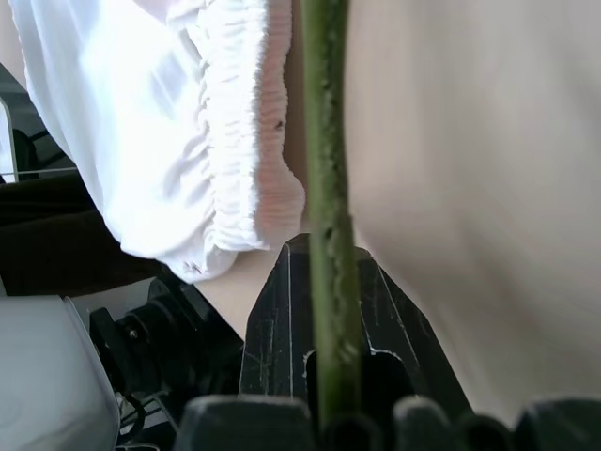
distance camera to the surface at [472, 226] - 3.5 inches.
greater camera distance (the surface at [221, 239], the surface at [411, 101]) - The surface at [221, 239].
the surface at [50, 92] camera range - 9.3 inches.
